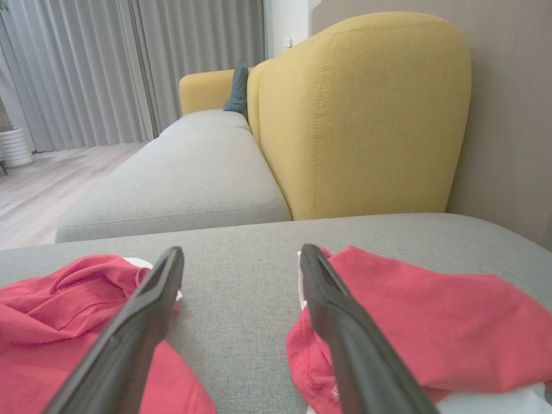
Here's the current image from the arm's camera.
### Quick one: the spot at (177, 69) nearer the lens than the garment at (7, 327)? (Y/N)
N

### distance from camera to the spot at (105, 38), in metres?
About 3.168 metres from the camera.

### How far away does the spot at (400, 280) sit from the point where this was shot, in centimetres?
Approximately 24.2 centimetres.

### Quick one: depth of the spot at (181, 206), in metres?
That's 0.636 metres.

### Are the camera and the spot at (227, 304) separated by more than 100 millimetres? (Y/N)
Y

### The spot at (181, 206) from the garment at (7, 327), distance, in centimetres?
Approximately 44.4 centimetres.

